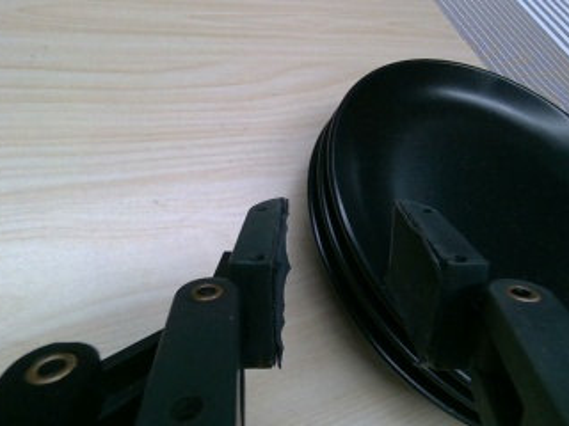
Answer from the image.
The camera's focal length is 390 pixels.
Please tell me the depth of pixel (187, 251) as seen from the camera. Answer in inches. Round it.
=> Around 7 in.
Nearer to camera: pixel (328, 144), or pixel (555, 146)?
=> That would be pixel (328, 144).
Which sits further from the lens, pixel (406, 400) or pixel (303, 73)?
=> Pixel (303, 73), it's more distant.
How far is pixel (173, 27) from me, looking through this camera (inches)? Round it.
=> I'd estimate 10 in.
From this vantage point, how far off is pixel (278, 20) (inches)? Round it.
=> 12 in or so.
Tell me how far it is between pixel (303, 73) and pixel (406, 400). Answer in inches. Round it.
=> ~9 in
